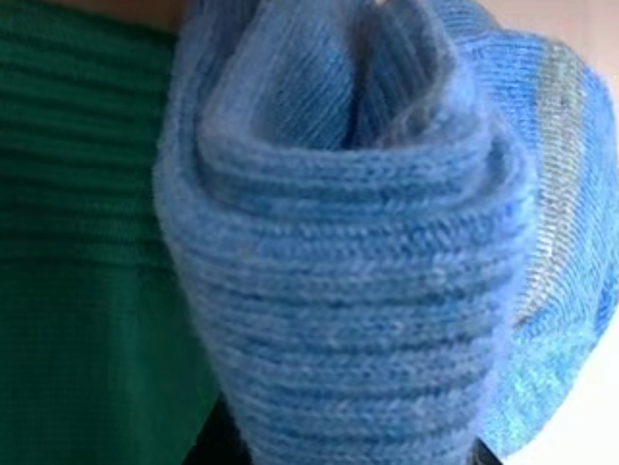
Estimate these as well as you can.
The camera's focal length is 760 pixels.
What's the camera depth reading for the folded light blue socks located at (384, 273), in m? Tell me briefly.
Approximately 0.054 metres.
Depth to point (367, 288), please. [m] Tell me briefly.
I'd estimate 0.053 metres.
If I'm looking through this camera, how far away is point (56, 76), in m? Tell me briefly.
I'd say 0.088 metres.
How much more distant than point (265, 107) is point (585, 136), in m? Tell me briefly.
Roughly 0.052 metres.
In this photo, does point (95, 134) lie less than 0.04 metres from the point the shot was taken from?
no
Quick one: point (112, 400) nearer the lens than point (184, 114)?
no
